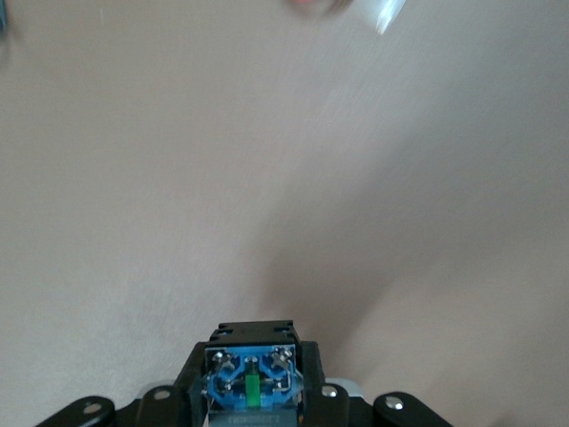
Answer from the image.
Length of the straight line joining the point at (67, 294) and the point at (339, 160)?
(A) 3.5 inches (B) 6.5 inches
B
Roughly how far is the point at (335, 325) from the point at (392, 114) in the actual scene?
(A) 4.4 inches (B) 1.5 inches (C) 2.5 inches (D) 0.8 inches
A
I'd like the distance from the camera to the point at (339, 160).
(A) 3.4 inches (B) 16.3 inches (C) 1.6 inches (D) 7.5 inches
D
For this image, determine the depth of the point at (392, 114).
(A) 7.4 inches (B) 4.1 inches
A
